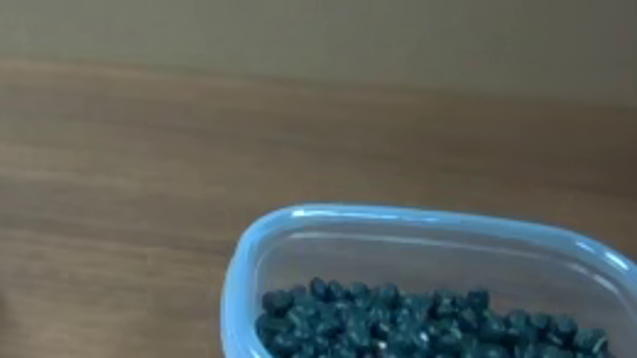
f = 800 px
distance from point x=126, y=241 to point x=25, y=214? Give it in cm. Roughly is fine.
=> Looks like 6 cm.
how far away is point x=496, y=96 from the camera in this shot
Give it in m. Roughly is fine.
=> Estimated at 0.63 m.
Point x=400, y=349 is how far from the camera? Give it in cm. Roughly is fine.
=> Around 29 cm.
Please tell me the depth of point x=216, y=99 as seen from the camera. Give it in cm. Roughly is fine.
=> It's 58 cm away.
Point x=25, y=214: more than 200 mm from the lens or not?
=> Yes.
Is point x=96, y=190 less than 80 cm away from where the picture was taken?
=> Yes.
